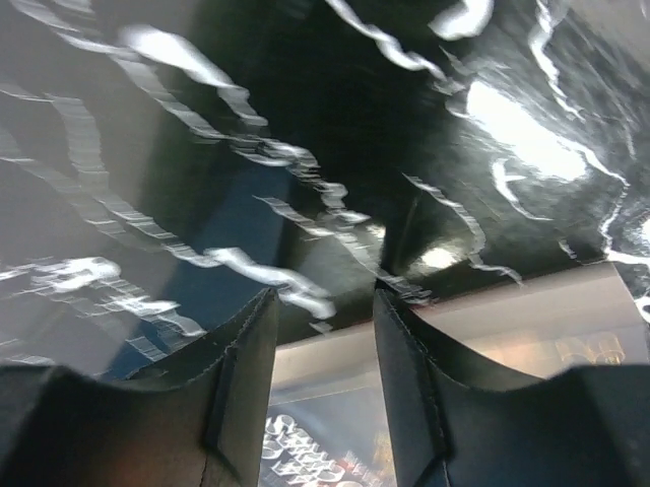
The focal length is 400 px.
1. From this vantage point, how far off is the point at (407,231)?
5.3 in
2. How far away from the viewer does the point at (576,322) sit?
5.0 in
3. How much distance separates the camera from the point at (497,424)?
1.9 in
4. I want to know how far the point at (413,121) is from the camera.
4.4 in
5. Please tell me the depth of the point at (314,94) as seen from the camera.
4.4 in
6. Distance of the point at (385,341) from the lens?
4.8 in
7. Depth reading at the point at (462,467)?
2.4 in
